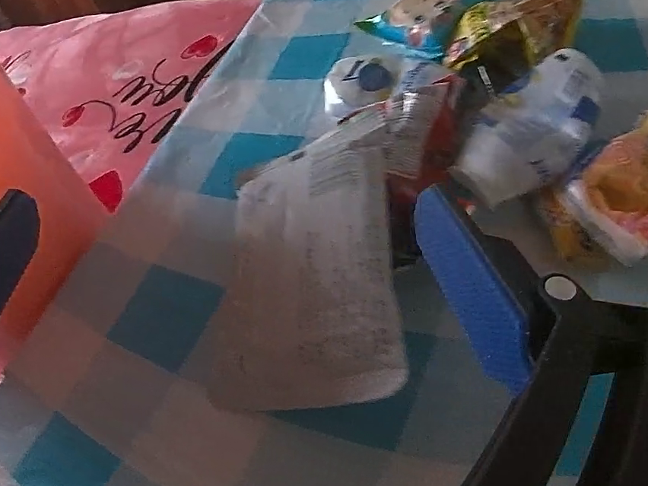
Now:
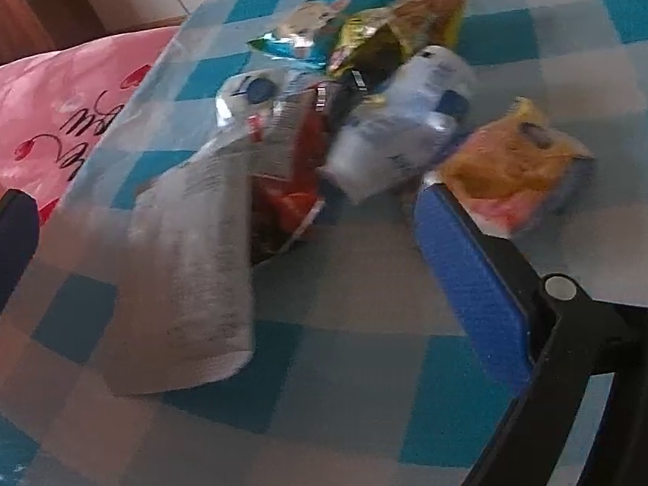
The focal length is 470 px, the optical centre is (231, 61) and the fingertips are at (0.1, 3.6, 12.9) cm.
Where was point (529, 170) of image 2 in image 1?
out of view
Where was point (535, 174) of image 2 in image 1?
out of view
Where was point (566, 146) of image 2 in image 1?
out of view
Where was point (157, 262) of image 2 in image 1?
[283, 264]
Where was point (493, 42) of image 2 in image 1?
[605, 49]
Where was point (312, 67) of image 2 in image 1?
[427, 56]
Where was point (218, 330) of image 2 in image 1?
[368, 346]
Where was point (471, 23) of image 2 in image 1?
[585, 28]
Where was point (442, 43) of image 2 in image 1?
[562, 45]
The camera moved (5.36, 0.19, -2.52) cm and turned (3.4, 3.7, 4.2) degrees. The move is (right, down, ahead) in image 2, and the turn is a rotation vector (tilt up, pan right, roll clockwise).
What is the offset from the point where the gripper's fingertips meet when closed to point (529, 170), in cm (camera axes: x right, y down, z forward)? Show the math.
In image 1: out of view, so can't triangulate
Depth by eye ≈ 16.7 cm
Right of the camera ≈ 12.7 cm
Down from the camera ≈ 4.6 cm
Offset = (right, down, depth) - fingertips = (12.7, 4.6, 16.7) - (0.1, 3.6, 12.9) = (12.6, 1.0, 3.8) cm
Between the fingers? no
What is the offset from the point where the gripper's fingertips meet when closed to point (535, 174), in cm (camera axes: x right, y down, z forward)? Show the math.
In image 1: out of view, so can't triangulate
Depth by eye ≈ 16.4 cm
Right of the camera ≈ 12.8 cm
Down from the camera ≈ 4.8 cm
Offset = (right, down, depth) - fingertips = (12.8, 4.8, 16.4) - (0.1, 3.6, 12.9) = (12.7, 1.2, 3.5) cm
Between the fingers? no
